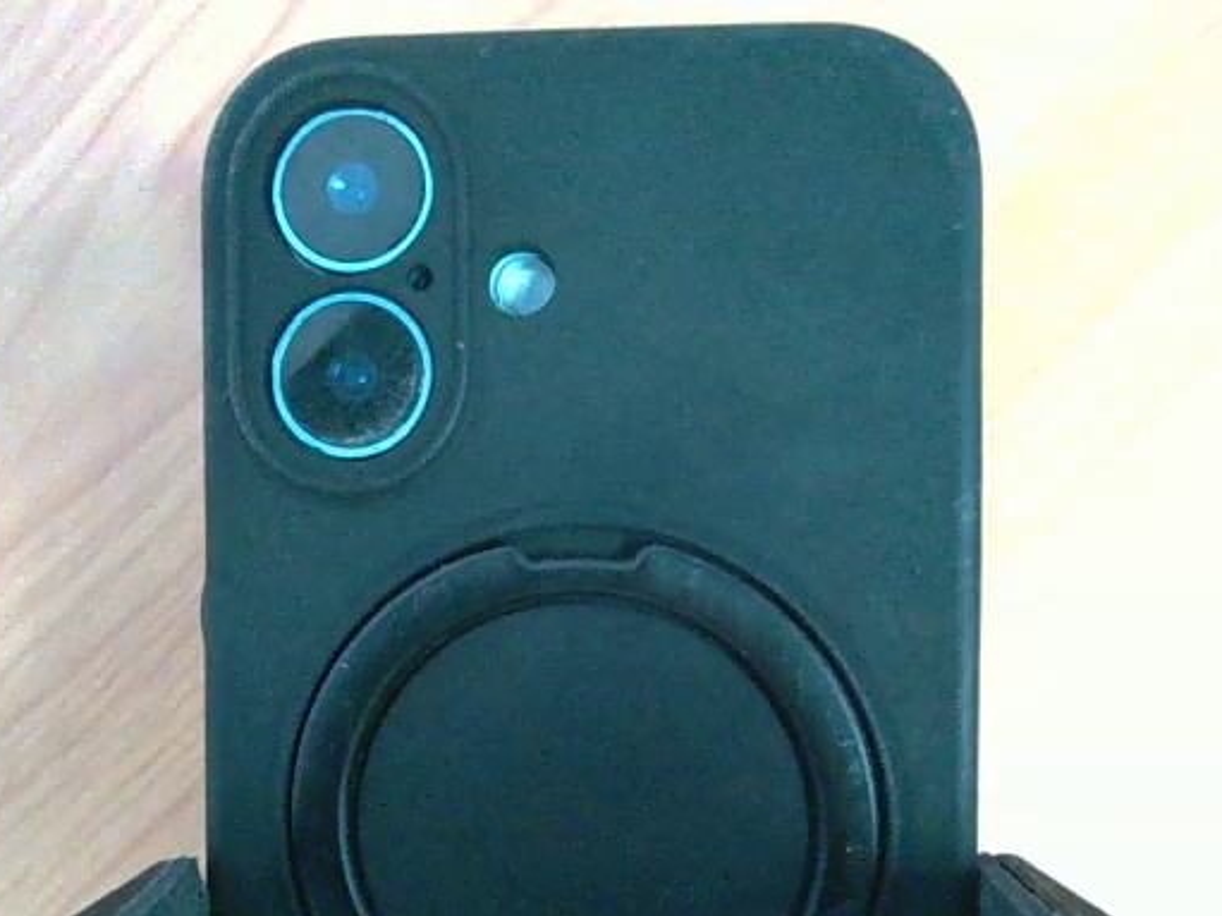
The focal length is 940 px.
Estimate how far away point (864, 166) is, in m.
0.09
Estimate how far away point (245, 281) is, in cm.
8.9
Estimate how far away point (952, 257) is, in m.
0.08
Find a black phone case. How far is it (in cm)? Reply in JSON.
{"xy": [603, 479], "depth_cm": 8.6}
